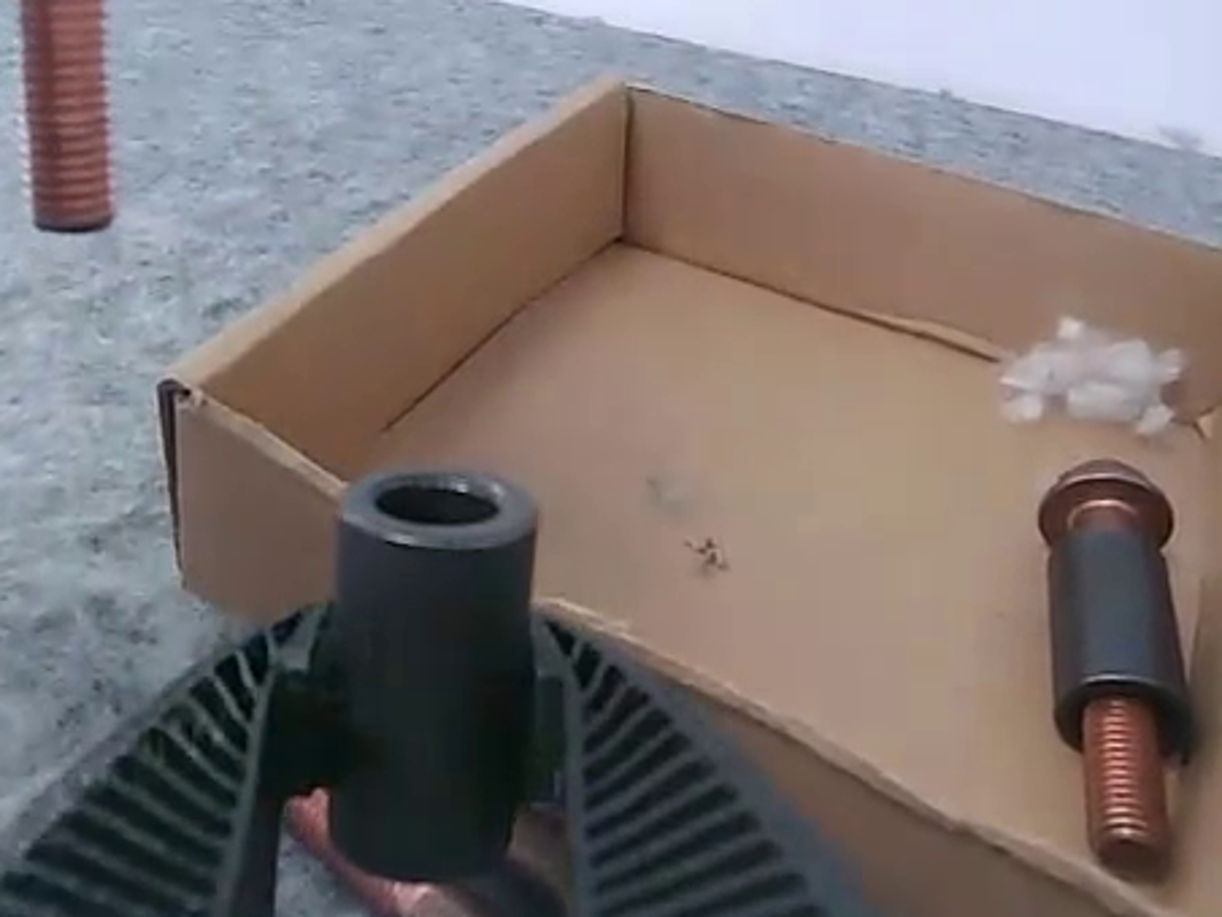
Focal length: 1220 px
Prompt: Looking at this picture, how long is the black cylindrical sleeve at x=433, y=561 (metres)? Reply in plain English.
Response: The estimate for the length of the black cylindrical sleeve at x=433, y=561 is 0.037 m.

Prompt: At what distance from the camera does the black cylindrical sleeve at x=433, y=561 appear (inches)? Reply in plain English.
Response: The black cylindrical sleeve at x=433, y=561 appears at a camera distance of 4.0 in.

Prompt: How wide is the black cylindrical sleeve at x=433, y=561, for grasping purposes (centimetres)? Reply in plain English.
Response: The real width of the black cylindrical sleeve at x=433, y=561 is roughly 1.7 cm.

